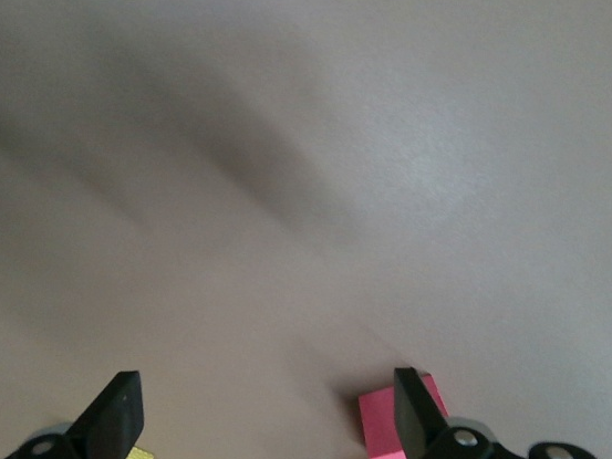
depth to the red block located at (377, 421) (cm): 30.6
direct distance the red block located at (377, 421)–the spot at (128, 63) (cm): 29.1
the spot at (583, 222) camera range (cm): 29.0
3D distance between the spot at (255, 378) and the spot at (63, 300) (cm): 15.2
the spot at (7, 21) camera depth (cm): 25.0
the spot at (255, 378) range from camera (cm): 32.8
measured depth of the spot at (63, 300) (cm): 30.7
